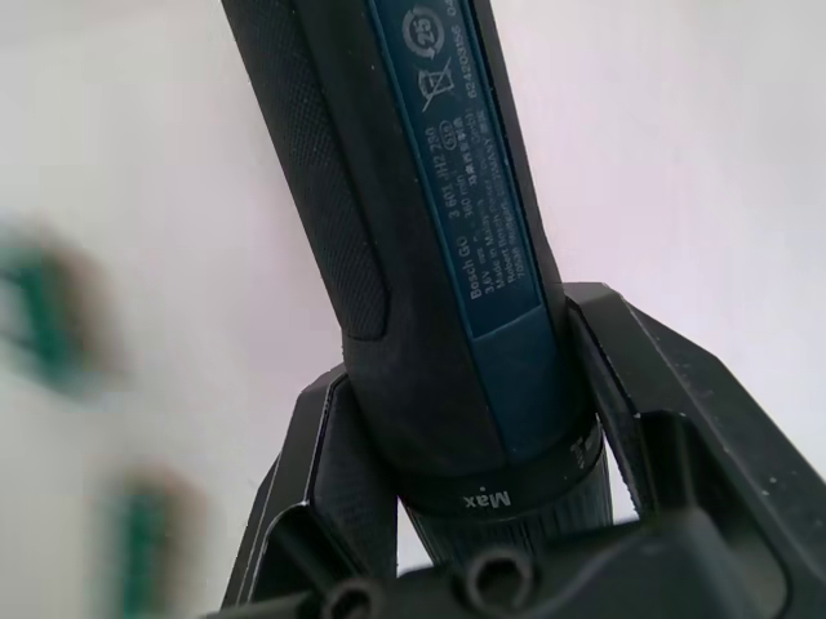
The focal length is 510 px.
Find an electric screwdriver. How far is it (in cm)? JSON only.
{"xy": [385, 99], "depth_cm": 5.8}
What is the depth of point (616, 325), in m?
0.07
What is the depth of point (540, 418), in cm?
7.2
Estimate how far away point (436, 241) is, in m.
0.06
